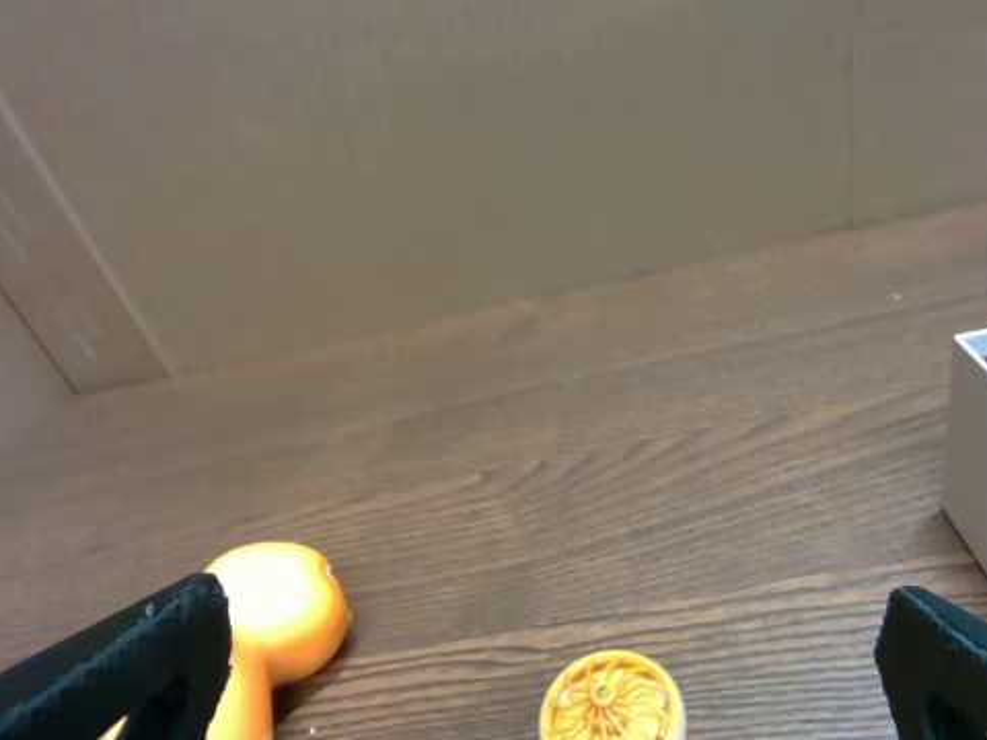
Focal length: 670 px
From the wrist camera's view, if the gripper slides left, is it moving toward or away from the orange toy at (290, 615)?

toward

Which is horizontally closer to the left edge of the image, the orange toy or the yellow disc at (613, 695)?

the orange toy

